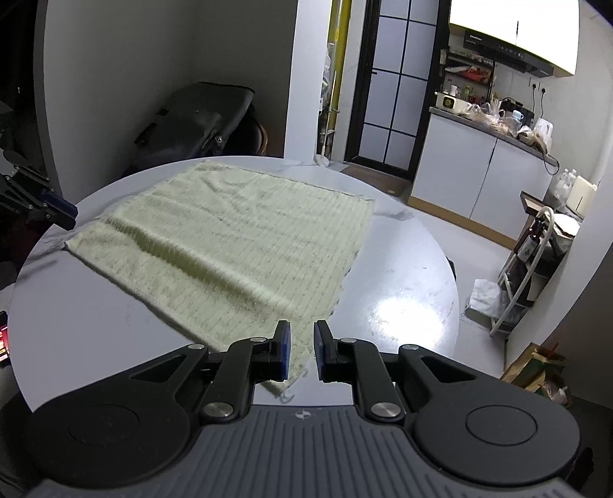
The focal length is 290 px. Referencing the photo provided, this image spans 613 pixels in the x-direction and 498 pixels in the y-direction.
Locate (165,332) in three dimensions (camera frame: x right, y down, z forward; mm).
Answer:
(-116, 61, 212)

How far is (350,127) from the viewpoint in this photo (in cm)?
240.2

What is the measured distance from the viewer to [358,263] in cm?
31.1

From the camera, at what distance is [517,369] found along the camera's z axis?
0.806m

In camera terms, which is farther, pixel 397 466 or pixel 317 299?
pixel 317 299

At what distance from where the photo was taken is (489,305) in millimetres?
1157

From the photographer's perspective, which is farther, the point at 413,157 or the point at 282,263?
the point at 413,157

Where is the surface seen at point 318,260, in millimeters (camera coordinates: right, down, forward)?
(16, 1, 309)

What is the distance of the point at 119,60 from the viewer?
0.621m

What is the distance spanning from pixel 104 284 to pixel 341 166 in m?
2.540

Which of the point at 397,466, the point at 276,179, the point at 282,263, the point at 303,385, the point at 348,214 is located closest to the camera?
the point at 397,466

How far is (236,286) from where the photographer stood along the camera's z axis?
0.253 metres

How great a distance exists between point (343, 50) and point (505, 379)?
264.7 centimetres

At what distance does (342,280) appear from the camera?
0.287 meters

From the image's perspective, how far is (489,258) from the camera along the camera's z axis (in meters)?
1.630

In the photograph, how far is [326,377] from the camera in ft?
0.308

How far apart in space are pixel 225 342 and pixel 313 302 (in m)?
0.088

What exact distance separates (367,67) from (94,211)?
248.6cm

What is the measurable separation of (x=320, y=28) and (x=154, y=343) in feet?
3.547

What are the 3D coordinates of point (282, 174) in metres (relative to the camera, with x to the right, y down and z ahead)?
(-0.039, -0.152, 0.493)

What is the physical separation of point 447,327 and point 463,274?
1458 millimetres

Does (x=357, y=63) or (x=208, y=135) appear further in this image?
(x=357, y=63)

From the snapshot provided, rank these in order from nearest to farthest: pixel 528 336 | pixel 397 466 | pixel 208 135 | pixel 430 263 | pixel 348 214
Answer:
pixel 397 466 < pixel 430 263 < pixel 348 214 < pixel 208 135 < pixel 528 336
